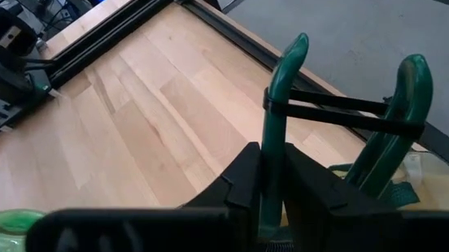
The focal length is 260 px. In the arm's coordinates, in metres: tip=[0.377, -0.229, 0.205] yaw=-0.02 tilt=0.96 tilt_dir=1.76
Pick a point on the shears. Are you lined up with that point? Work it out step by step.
Shears: at (272, 156)
Spot straight below the gripper: (272, 155)
Gap right in the picture: about 0.002 m
Gap up in the picture: about -0.005 m
Picture right, in the arm's axes = (cos(yaw), sin(yaw)) = (cos(-0.02), sin(-0.02)) = (1.000, -0.020)
Picture up, in the arm's axes = (-sin(yaw), cos(yaw)) = (0.020, 1.000)
Move = gap right * picture right + gap up * picture up = 0.002 * (1.000, -0.020) + (-0.005) * (0.020, 1.000) = (0.002, -0.005) m
Goal = tip + move = (0.377, -0.229) + (0.002, -0.005) = (0.379, -0.234) m
Length of the move = sqrt(0.002^2 + (-0.005)^2) = 0.005 m
Lined up (within 0.02 m)? 0.005 < 0.02, so yes
